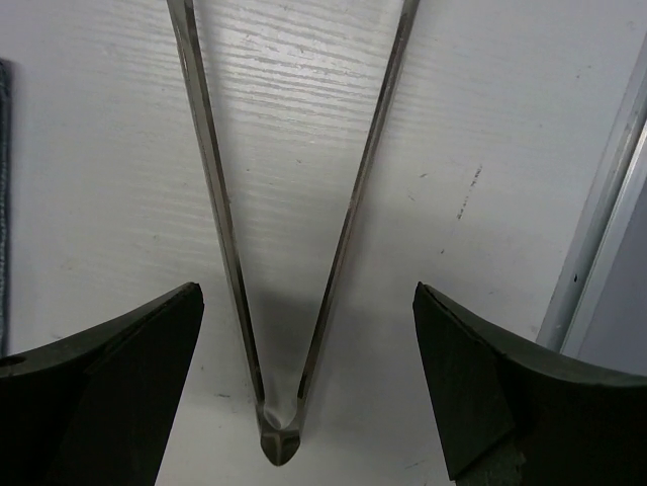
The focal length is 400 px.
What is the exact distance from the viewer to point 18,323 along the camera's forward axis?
0.19m

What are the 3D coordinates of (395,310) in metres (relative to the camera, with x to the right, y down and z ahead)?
(0.035, 0.030, 0.193)

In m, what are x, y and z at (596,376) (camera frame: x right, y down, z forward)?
(0.047, 0.022, 0.068)

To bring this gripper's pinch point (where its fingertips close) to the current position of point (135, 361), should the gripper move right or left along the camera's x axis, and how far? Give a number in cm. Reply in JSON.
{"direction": "left", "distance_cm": 4.1}

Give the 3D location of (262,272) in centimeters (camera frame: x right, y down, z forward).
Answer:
(-2.9, 1.1, 18.9)

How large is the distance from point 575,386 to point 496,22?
6.35 inches

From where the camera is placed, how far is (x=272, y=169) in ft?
0.58

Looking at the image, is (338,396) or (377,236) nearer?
(377,236)

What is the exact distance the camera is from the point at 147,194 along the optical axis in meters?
0.18

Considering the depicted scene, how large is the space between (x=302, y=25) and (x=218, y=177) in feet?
0.24

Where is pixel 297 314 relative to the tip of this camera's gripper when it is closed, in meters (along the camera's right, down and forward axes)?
(-0.006, 0.015, 0.044)

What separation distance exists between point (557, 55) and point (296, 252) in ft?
0.47

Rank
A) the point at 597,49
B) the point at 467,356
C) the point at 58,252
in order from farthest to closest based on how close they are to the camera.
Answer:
the point at 58,252, the point at 597,49, the point at 467,356

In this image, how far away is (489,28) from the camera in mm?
165

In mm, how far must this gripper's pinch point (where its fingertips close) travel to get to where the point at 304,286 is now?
41

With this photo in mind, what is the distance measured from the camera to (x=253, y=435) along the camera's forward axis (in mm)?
212

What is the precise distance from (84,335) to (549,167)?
0.620 feet

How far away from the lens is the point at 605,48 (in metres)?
0.17

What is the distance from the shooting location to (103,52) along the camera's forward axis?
167 mm

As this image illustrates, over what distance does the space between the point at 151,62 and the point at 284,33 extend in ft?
0.19

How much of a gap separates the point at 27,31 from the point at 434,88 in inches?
6.84

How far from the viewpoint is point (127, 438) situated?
0.10 m

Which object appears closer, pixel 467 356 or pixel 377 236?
pixel 467 356

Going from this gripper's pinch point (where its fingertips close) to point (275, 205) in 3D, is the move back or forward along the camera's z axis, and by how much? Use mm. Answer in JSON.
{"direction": "forward", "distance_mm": 32}

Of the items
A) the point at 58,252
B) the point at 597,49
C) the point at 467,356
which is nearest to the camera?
the point at 467,356

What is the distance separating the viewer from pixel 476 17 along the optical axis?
0.537 feet
